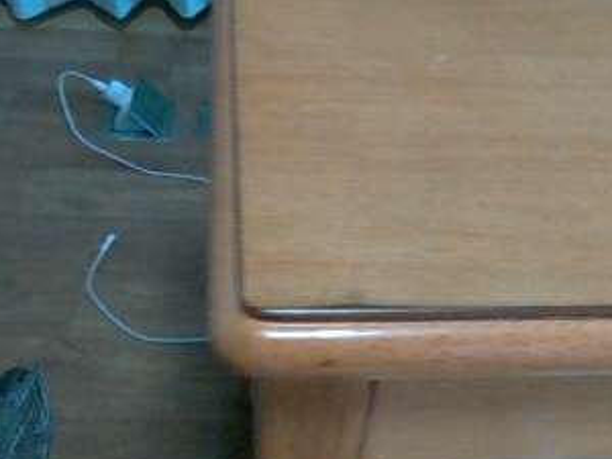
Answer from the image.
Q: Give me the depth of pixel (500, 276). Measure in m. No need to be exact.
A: 0.28
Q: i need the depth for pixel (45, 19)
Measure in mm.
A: 1621
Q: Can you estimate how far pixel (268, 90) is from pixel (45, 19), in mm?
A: 1385
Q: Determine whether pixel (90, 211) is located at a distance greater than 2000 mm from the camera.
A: no
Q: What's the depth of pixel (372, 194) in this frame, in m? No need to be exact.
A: 0.32
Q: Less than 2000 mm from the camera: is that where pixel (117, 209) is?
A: yes
